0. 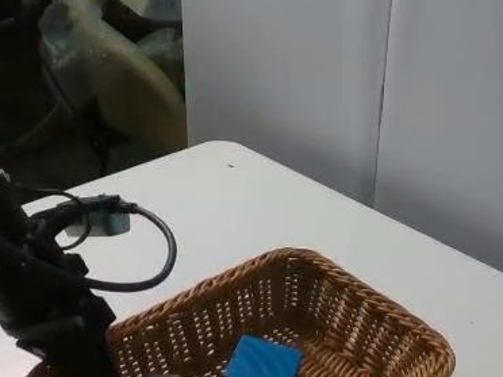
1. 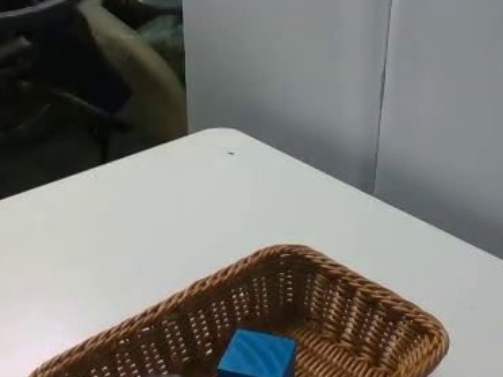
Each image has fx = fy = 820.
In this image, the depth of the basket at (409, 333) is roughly 0.67 metres.
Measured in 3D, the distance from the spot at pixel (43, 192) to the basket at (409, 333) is 0.50 metres.
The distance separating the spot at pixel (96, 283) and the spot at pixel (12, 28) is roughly 0.41 metres.
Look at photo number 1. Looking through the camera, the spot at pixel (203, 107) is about 1.31 metres away.
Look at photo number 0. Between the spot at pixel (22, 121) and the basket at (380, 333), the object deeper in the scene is the spot at pixel (22, 121).
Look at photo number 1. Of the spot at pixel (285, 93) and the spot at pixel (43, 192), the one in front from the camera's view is the spot at pixel (43, 192).
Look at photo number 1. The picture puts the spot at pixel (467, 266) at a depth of 0.85 metres.
